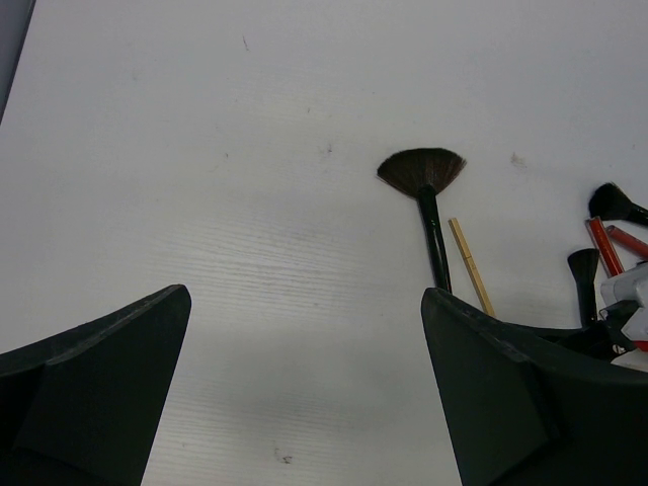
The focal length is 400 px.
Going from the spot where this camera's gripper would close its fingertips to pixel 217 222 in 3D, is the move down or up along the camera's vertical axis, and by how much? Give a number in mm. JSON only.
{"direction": "up", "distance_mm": 41}

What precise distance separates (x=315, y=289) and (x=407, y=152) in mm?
156

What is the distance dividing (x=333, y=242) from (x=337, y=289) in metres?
0.042

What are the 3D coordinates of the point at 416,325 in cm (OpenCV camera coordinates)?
(8.7, 6.8, 35.5)

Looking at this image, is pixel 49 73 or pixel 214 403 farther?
pixel 49 73

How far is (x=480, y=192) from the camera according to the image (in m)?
0.385

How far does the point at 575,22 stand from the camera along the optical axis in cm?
43.5

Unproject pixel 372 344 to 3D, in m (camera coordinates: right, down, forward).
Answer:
(0.046, 0.084, 0.347)

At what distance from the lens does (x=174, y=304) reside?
0.447ft

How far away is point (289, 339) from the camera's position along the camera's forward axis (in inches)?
13.33

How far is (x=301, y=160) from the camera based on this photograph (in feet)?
1.200

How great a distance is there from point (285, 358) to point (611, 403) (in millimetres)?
300

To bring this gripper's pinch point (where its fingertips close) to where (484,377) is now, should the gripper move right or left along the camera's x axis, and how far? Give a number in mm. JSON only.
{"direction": "right", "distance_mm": 45}

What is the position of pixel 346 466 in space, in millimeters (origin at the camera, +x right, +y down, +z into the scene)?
(22, 182, 329)

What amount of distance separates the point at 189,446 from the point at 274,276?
152mm

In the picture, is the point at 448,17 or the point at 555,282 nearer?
the point at 555,282

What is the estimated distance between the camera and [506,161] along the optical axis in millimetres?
395

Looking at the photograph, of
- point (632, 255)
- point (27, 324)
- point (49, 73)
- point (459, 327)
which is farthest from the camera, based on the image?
point (632, 255)

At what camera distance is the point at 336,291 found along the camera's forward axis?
351mm

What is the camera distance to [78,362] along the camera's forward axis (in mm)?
83

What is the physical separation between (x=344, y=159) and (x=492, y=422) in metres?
0.308

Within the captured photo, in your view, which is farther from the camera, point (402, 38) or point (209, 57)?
point (402, 38)

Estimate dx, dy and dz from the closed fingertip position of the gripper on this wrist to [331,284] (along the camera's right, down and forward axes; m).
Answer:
(0.016, 0.014, 0.202)

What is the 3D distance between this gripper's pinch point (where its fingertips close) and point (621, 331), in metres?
0.180

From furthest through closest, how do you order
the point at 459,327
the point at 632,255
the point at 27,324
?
the point at 632,255 > the point at 27,324 > the point at 459,327

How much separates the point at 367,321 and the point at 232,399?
13.1 centimetres

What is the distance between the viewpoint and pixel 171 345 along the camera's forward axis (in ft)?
0.441
